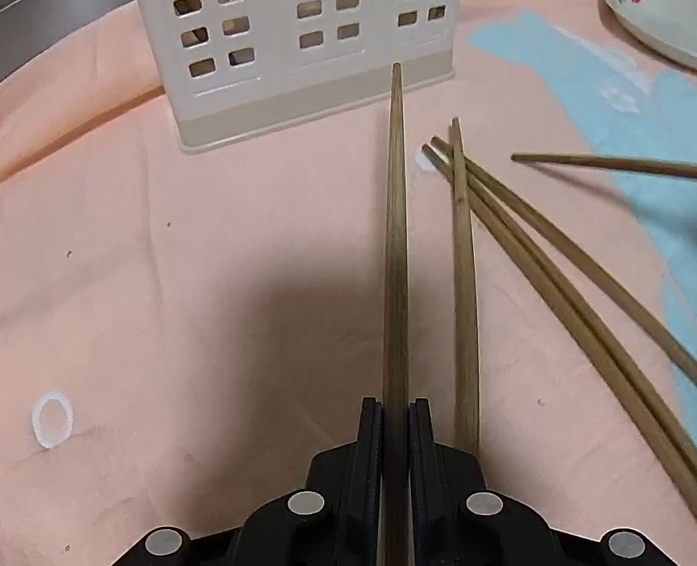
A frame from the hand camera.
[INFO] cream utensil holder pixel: (295,37)
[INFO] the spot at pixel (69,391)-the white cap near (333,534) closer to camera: white cap not visible
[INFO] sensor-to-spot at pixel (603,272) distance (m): 0.192
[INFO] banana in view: 0
